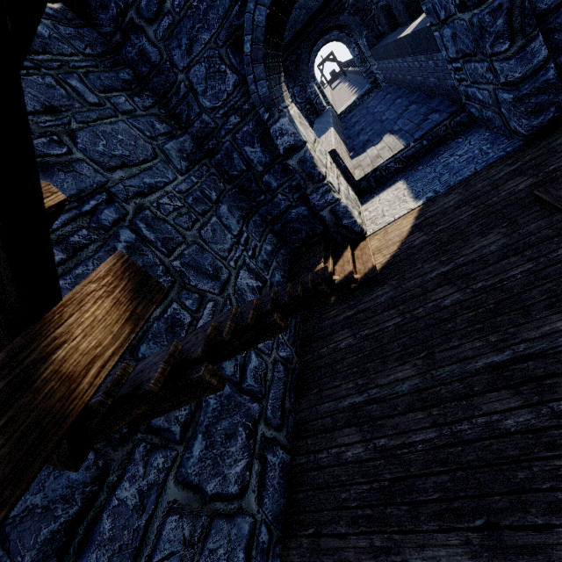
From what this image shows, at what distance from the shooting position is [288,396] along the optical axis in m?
3.96

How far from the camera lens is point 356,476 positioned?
279 centimetres

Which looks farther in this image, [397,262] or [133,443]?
[397,262]

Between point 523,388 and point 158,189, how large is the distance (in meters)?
4.60

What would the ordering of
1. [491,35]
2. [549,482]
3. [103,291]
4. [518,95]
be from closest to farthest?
[103,291] < [549,482] < [491,35] < [518,95]

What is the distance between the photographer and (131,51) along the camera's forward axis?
450cm

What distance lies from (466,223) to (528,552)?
146 inches

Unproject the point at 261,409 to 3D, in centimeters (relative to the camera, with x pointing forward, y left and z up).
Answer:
(345, 24, -158)

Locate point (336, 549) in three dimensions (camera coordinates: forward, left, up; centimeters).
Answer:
(248, -49, -237)

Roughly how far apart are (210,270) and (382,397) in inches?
106

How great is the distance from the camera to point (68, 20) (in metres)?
4.09

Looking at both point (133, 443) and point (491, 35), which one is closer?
point (133, 443)

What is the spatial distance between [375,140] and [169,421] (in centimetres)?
909

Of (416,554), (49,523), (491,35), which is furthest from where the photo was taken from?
(491,35)

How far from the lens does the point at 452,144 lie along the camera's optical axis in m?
6.14

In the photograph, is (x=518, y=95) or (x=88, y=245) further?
(x=518, y=95)

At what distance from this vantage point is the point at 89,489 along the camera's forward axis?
191 centimetres

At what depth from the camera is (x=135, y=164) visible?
12.4ft

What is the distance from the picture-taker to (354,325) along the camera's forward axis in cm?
430

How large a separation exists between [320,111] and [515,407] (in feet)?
52.0

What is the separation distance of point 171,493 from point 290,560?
140cm

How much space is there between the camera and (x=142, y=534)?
2.01m

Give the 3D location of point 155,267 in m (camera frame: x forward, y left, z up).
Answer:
(3.22, 1.44, 0.16)
